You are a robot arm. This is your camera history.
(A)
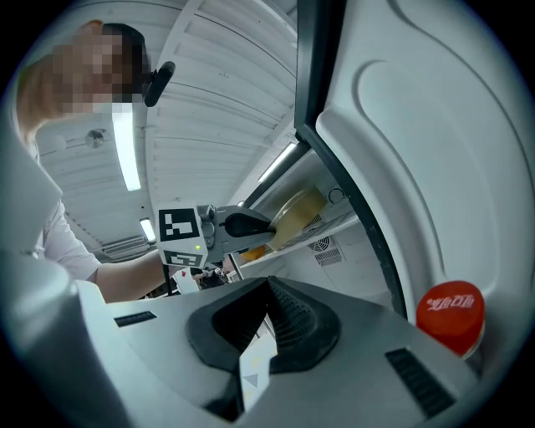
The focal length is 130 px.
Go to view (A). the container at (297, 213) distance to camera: 20cm
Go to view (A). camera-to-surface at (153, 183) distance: 161cm
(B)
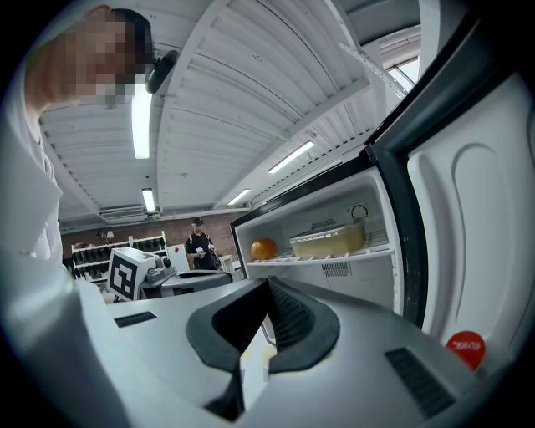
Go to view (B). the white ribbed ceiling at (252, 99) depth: 135cm
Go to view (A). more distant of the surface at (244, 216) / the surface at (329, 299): the surface at (244, 216)
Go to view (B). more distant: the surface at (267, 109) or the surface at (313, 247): the surface at (267, 109)
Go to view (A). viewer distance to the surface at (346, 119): 7cm
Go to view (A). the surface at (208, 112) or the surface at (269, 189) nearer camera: the surface at (269, 189)
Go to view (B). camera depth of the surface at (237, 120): 162cm
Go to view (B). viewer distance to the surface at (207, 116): 140cm
